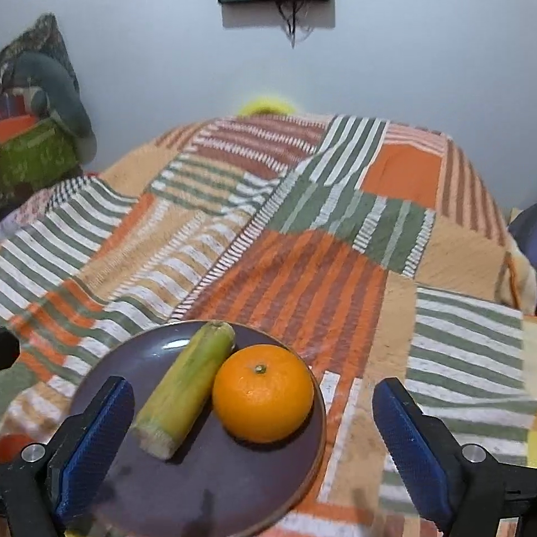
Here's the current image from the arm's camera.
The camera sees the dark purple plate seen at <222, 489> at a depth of 8 in.
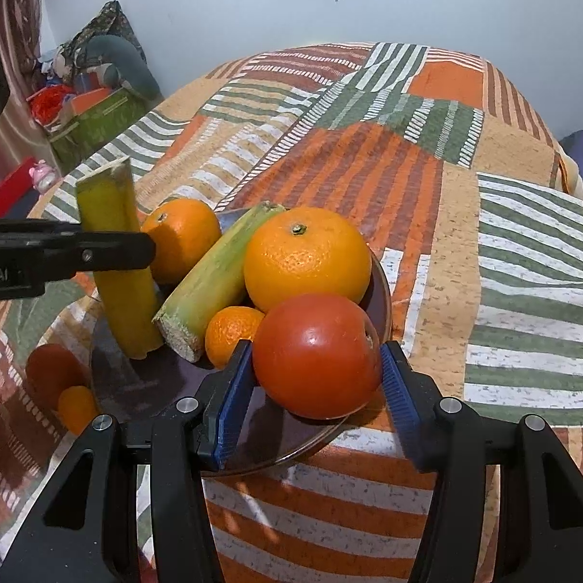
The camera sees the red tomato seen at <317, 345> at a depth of 4 in.
